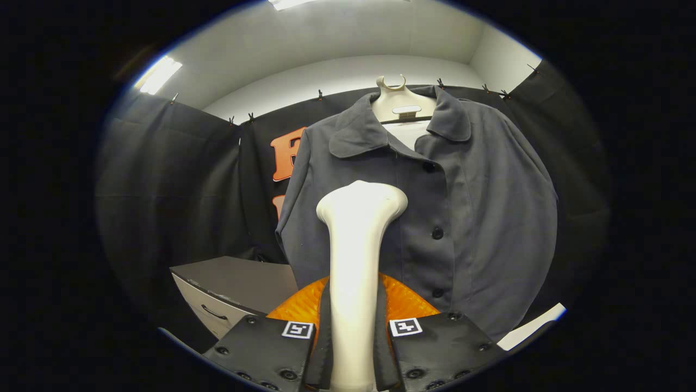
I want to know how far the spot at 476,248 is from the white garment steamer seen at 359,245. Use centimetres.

16.5 centimeters.

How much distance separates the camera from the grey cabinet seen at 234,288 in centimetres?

31.1 centimeters.

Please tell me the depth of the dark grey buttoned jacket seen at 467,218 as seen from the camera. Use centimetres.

18.8 centimeters.

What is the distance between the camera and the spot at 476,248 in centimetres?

17.9 centimeters.

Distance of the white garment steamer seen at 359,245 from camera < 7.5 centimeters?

No.

